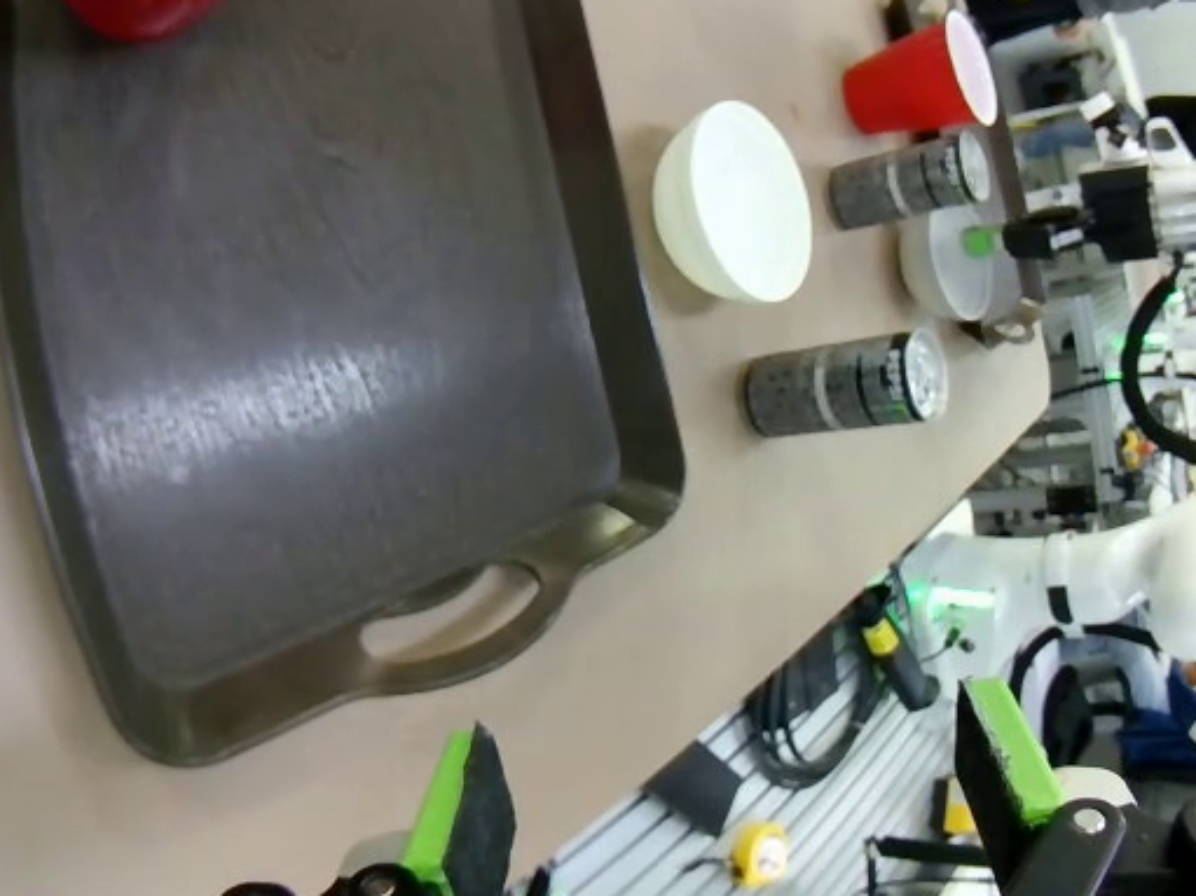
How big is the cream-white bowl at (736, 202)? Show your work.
True size ≈ 10.4 cm
Opposite edges: (699, 114), (762, 302)
Size in the image = √((762 − 699)² + (302 − 114)²) = 198 px
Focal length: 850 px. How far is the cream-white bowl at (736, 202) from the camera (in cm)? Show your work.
Distance from the camera = focal length × true size ÷ size in the image = 850 × 10.4 ÷ 198 = 44.6 cm
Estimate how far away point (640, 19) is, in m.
0.468
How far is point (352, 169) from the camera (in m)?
0.308
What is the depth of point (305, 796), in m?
0.262
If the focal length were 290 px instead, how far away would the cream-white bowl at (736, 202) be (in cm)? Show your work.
Distance from the camera = focal length × true size ÷ size in the image = 290 × 10.4 ÷ 198 = 15.2 cm
